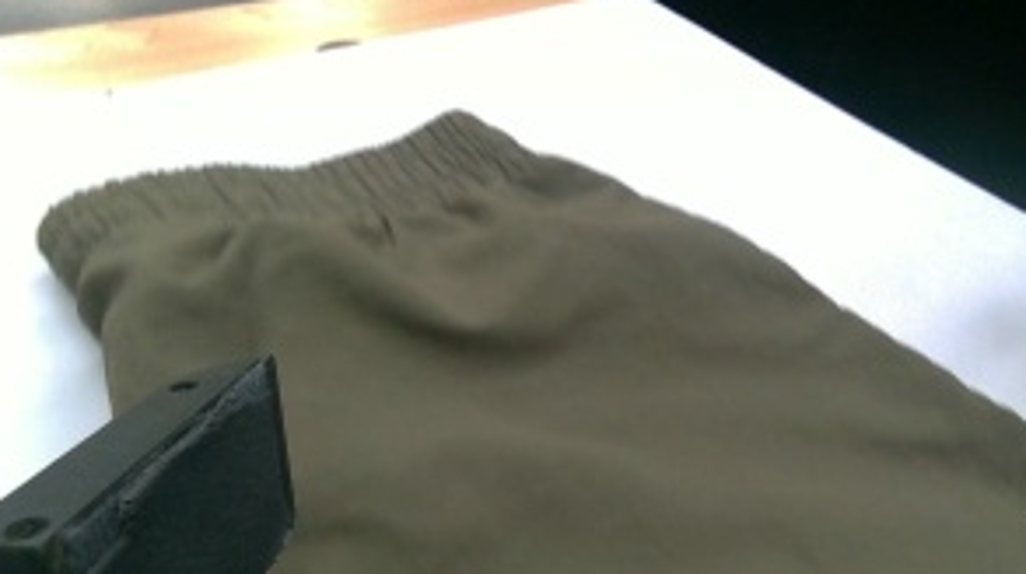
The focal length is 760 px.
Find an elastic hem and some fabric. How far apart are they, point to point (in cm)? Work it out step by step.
Elastic hem: pixel (453, 155), depth ≈ 31.8 cm
Fabric: pixel (667, 565), depth ≈ 22.0 cm
Gap across the image ≈ 16.6 cm
Depth gap = 31.8 - 22.0 = 9.8 cm
Total distance = sqrt(gap across the image^2 + depth gap^2) = sqrt(16.6^2 + 9.8^2) = 19.3 cm
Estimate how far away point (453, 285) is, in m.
0.260
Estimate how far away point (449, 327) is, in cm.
24.6
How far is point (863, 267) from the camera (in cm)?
39.1
